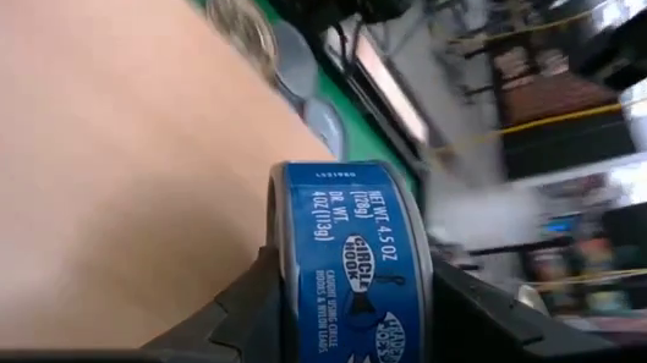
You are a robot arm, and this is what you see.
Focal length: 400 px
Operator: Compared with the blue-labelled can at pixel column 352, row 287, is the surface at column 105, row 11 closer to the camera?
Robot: no
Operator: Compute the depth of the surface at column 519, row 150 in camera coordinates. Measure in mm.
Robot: 4831
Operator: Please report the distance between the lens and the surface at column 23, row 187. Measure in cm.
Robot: 9.8
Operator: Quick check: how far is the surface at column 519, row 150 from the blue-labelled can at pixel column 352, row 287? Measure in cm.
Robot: 530.6
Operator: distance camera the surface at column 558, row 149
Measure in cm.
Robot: 459.3
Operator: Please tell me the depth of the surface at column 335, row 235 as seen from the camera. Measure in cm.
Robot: 9.0
